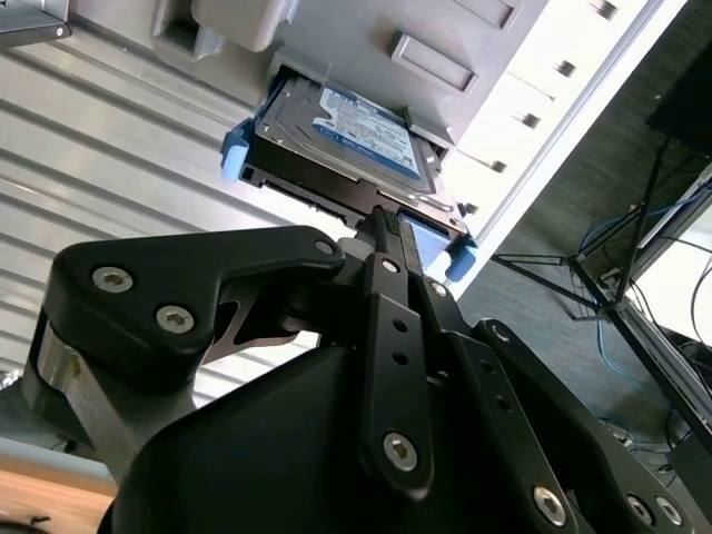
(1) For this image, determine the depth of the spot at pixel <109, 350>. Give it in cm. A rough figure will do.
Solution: 7 centimeters.
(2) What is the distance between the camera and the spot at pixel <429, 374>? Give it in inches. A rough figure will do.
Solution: 4 inches.
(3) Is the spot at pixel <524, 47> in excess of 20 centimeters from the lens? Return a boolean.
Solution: True
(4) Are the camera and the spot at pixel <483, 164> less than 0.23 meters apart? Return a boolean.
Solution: False
